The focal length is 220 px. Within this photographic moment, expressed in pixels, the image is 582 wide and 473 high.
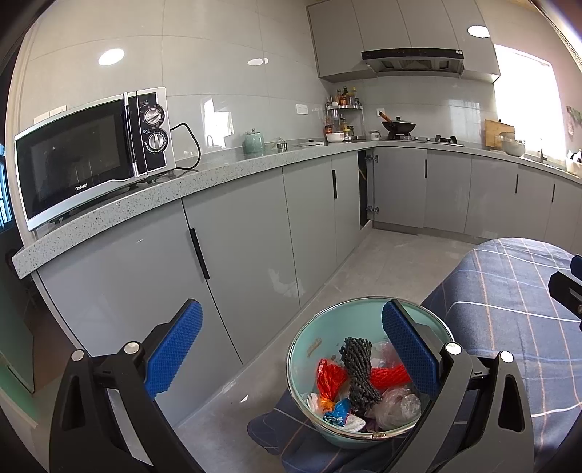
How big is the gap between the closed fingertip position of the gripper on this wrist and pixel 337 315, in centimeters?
22.8

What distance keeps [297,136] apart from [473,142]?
1710mm

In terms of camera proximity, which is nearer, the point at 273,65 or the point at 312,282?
the point at 312,282

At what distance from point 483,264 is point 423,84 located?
2177mm

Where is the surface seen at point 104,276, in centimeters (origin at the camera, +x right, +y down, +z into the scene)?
(-39.0, 7.8, 34.3)

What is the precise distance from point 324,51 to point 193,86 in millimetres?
1513

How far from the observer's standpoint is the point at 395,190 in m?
1.69

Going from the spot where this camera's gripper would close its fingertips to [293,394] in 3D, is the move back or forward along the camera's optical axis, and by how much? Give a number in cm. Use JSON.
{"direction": "forward", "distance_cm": 7.2}

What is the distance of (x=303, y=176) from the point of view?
88.0cm

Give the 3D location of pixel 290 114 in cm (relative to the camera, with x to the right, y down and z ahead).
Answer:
(-0.9, -98.9, 158.9)

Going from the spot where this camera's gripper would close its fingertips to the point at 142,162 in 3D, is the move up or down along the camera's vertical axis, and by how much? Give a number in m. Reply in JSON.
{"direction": "up", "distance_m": 0.237}

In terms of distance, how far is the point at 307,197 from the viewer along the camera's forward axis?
0.93m

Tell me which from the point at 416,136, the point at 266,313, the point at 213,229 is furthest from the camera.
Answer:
the point at 416,136

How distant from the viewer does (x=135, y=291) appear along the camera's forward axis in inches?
16.11

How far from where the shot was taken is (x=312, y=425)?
1.032 ft

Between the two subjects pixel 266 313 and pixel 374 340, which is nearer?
pixel 374 340

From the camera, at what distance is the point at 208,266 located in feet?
1.91

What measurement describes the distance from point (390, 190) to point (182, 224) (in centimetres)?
167.3

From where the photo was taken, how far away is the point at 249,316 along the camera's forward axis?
2.474 feet

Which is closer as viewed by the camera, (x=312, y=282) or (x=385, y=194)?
(x=312, y=282)

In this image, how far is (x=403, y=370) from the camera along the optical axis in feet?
0.79

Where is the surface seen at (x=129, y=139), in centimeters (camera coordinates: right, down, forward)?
(-40.4, -24.9, 41.1)

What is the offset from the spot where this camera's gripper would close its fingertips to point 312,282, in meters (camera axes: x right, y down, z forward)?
(0.103, 0.177, 0.969)

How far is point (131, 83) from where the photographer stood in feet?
2.10

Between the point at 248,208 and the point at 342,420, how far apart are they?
59.2 centimetres

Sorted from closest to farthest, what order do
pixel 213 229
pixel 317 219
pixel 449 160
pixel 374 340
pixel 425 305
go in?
pixel 374 340 → pixel 425 305 → pixel 213 229 → pixel 317 219 → pixel 449 160

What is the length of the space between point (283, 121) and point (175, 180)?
4.485ft
